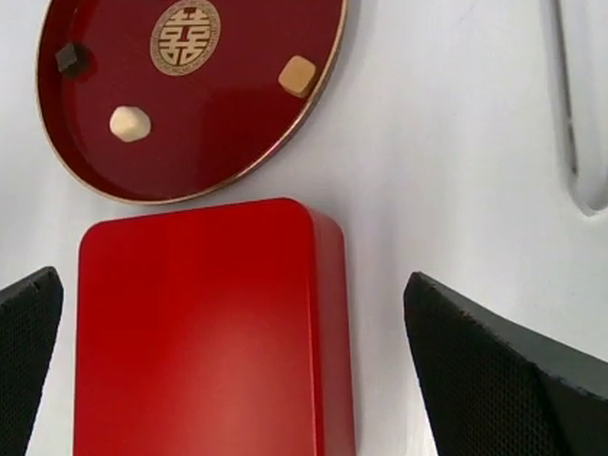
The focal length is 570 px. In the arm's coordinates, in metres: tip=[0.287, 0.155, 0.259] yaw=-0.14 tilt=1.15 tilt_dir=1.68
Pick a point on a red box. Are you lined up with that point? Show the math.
Red box: at (214, 366)
Going straight down, the gripper lands at: (419, 315)
Error right in the picture ≈ -0.111 m
Error up in the picture ≈ -0.033 m
Picture right, in the arm's axes = (cos(yaw), sin(yaw)) = (cos(-0.14), sin(-0.14)) = (0.990, -0.140)
Picture up, in the arm's axes = (-sin(yaw), cos(yaw)) = (0.140, 0.990)
Move = error right * picture right + error up * picture up = -0.111 * (0.990, -0.140) + (-0.033) * (0.140, 0.990) = (-0.115, -0.017) m
Goal = tip + move = (0.287, 0.155) + (-0.115, -0.017) = (0.172, 0.138) m
Length of the move = sqrt((-0.115)^2 + (-0.017)^2) = 0.116 m
Lined up (within 0.02 m)? 0.116 >= 0.02, so no
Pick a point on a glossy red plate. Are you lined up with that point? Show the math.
Glossy red plate: at (225, 113)
Going straight down, the gripper lands at: (419, 315)
Error right in the picture ≈ -0.140 m
Error up in the picture ≈ 0.159 m
Picture right, in the arm's axes = (cos(yaw), sin(yaw)) = (cos(-0.14), sin(-0.14)) = (0.990, -0.140)
Picture up, in the arm's axes = (-sin(yaw), cos(yaw)) = (0.140, 0.990)
Move = error right * picture right + error up * picture up = -0.140 * (0.990, -0.140) + 0.159 * (0.140, 0.990) = (-0.116, 0.177) m
Goal = tip + move = (0.287, 0.155) + (-0.116, 0.177) = (0.171, 0.332) m
Length of the move = sqrt((-0.116)^2 + 0.177^2) = 0.212 m
Lined up (within 0.02 m)? 0.212 >= 0.02, so no
